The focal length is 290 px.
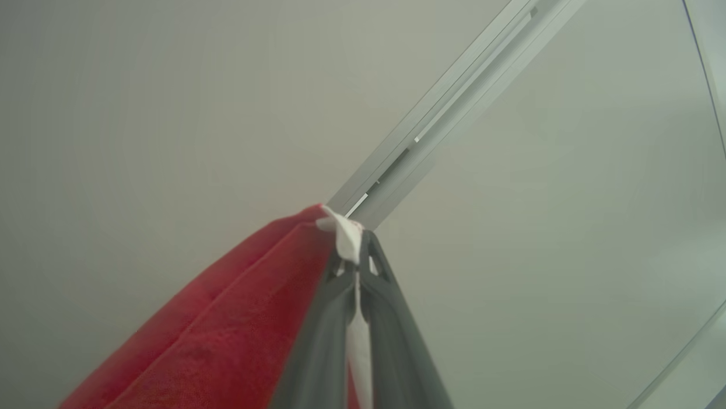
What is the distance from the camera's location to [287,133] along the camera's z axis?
0.275 meters

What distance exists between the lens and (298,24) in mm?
247

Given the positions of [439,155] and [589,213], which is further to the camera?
[589,213]

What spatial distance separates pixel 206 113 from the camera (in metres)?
0.248

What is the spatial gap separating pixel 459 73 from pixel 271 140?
0.212 meters

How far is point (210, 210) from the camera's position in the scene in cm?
27.5

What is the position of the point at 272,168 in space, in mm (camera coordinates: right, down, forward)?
(-89, -35, 281)

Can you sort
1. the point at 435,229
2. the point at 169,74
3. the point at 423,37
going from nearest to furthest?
the point at 169,74 < the point at 423,37 < the point at 435,229

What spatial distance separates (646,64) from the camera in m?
0.395

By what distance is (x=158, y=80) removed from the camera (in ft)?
0.755

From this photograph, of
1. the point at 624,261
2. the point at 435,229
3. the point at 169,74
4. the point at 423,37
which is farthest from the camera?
the point at 624,261

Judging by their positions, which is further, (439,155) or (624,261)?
(624,261)

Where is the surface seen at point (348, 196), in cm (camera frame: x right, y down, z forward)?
(-1.7, -0.9, 31.6)

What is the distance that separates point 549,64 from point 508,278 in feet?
0.960

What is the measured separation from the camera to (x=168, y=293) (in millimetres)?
287

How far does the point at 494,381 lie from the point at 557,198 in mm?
315

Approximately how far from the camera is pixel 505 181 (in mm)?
378

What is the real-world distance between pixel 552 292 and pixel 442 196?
0.914 feet

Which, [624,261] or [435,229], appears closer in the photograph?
[435,229]

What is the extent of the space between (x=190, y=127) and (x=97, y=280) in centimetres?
17.3

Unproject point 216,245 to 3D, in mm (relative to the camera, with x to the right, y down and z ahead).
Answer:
(-148, 41, 288)

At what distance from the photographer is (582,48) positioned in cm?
35.5

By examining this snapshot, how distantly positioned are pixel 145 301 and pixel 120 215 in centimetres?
9.3
